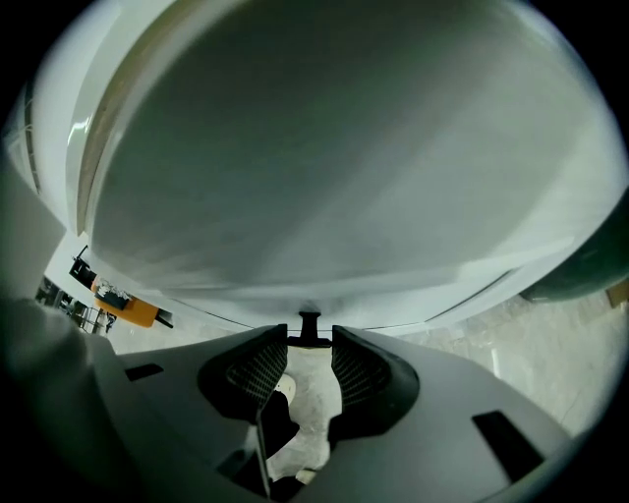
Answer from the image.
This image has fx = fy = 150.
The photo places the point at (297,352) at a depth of 0.512 meters.
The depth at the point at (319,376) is 0.474 meters.
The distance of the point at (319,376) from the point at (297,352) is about 0.133 meters.
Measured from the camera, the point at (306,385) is 0.458 meters away.
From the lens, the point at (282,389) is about 0.433 meters away.
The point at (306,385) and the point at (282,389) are 0.091 meters apart.
